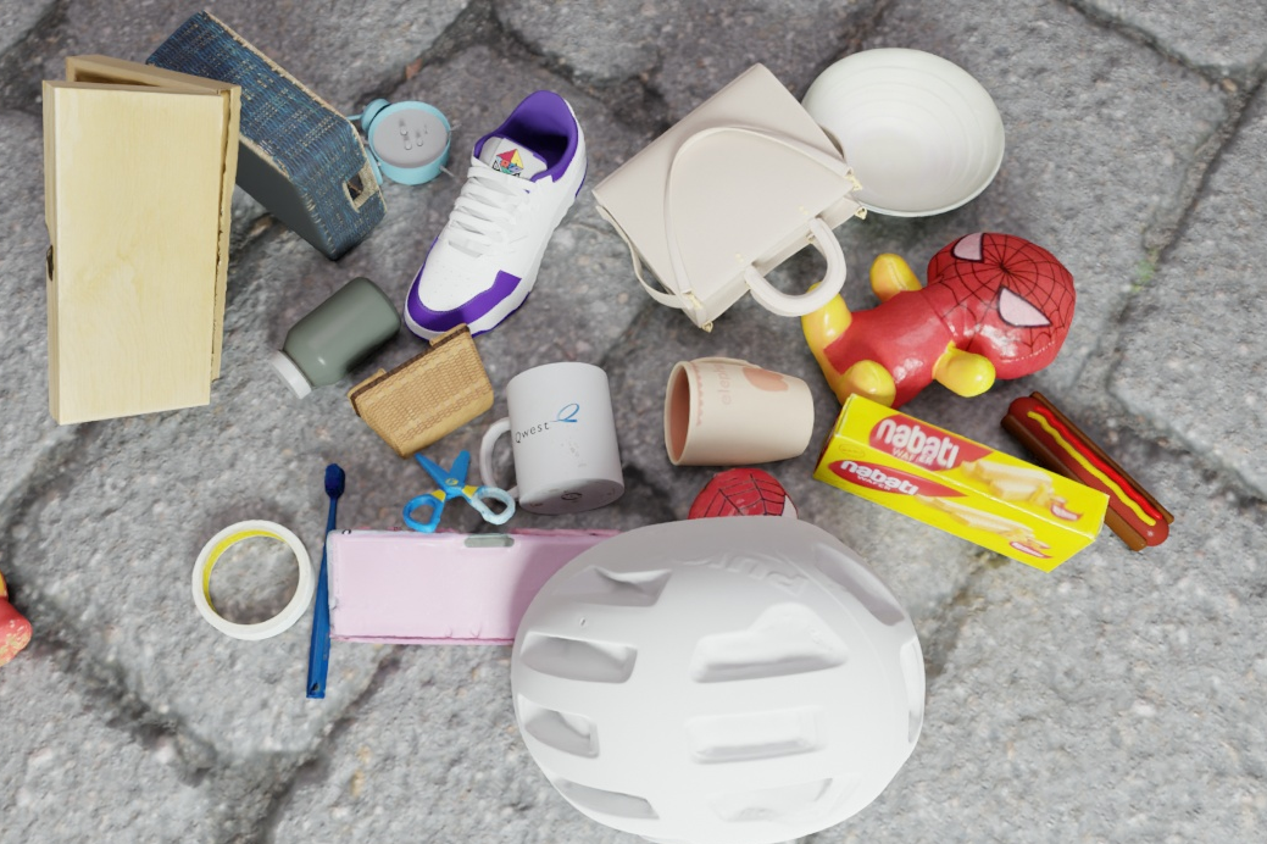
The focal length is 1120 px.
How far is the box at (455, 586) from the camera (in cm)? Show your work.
Edge pixels: (329, 535), (617, 533)
True span ≈ 22.0 cm
Span in the image = √((617 - 329)² + (535 - 533)²) = 288 px
Distance from the camera = focal length × true span / span in the image = 1120 × 22.0 / 288 = 85.6 cm
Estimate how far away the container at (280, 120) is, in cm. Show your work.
Edge pixels: (165, 41), (376, 225)
True span ≈ 24.2 cm
Span in the image = √((376 - 165)² + (225 - 41)²) = 280 px
Distance from the camera = focal length × true span / span in the image = 1120 × 24.2 / 280 = 96.8 cm
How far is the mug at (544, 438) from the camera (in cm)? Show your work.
Edge pixels: (552, 362), (552, 515)
True span ≈ 12.2 cm
Span in the image = 515 - 362 = 153 px
Distance from the camera = focal length × true span / span in the image = 1120 × 12.2 / 153 = 89.3 cm
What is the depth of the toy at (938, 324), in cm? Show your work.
Edge pixels: (811, 350), (1075, 288)
True span ≈ 22.1 cm
Span in the image = √((1075 - 811)² + (350 - 288)²) = 271 px
Distance from the camera = focal length × true span / span in the image = 1120 × 22.1 / 271 = 91.3 cm
